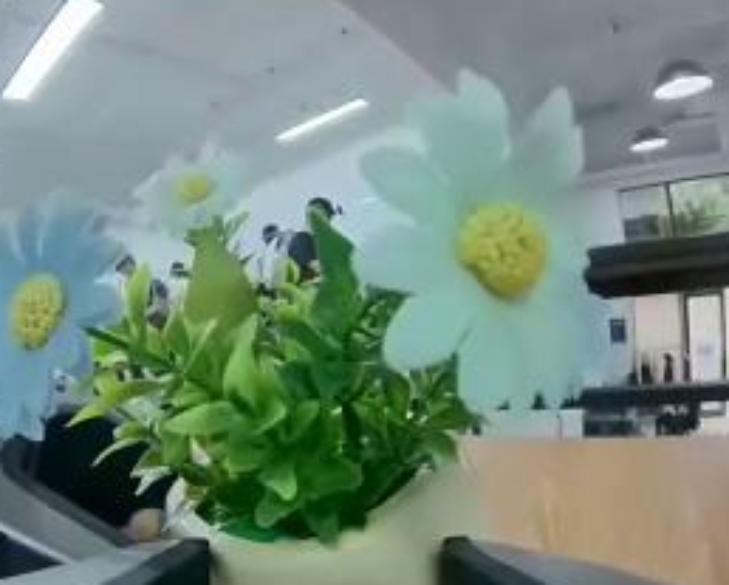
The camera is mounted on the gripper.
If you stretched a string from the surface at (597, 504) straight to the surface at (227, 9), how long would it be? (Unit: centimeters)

~438.3 centimeters

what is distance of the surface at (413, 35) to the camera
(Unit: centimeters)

I'd say 204.6 centimeters.

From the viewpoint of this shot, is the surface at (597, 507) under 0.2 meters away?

No.

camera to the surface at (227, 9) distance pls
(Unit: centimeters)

About 343.7 centimeters.

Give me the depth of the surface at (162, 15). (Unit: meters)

Roughly 3.246 meters from the viewpoint.

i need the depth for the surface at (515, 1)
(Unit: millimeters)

3657 millimeters.

